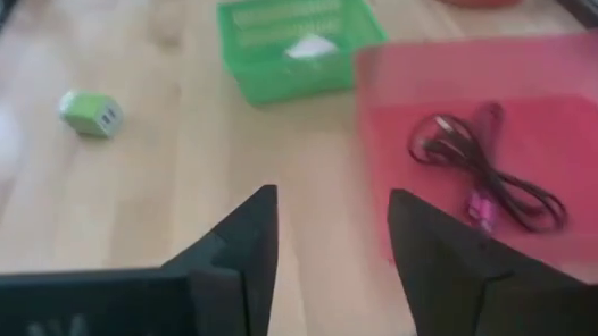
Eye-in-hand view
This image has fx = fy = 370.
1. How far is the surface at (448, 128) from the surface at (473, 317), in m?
Roughly 0.257 meters.
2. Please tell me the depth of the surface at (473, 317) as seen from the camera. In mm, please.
About 66 millimeters.
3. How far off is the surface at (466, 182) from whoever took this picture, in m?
Somewhere near 0.305 meters.
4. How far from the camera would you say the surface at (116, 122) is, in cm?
Close to 35.8 centimeters.
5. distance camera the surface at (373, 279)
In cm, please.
I'd say 26.1 centimeters.
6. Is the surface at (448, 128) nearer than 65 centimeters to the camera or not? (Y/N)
Y
